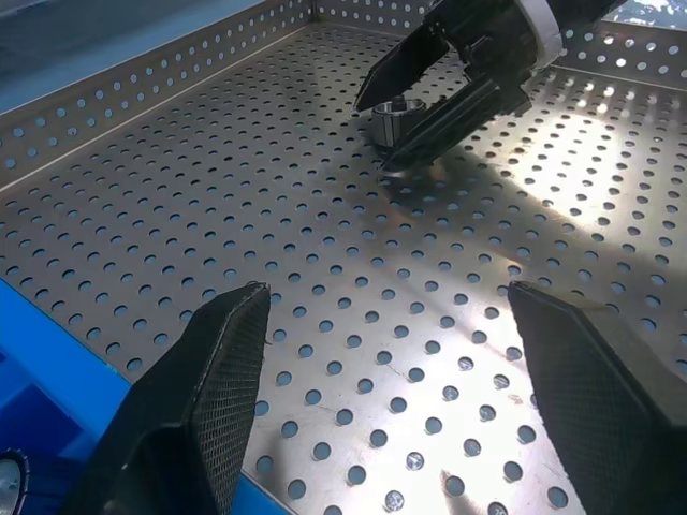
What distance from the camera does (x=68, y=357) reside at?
13.7cm

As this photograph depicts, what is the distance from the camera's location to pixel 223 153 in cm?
29.3

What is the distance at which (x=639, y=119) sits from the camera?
303 mm

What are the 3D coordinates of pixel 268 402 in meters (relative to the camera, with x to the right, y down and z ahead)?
(-0.031, 0.057, 0.170)

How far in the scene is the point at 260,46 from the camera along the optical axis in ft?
1.359

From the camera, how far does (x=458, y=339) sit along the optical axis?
184 mm

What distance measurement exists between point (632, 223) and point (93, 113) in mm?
364

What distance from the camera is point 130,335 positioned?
0.646 feet

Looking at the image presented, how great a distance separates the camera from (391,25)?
0.422 m

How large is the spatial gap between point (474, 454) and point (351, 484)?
46 mm

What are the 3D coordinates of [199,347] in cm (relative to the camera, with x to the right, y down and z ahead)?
(-2.5, 1.5, 7.2)

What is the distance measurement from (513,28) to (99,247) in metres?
0.247

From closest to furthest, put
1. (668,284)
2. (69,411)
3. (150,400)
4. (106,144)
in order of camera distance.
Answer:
(150,400)
(69,411)
(668,284)
(106,144)

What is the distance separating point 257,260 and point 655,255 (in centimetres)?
20.5

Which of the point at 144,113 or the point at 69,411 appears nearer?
the point at 69,411

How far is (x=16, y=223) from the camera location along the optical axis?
0.838ft

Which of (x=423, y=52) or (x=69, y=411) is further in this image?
(x=423, y=52)
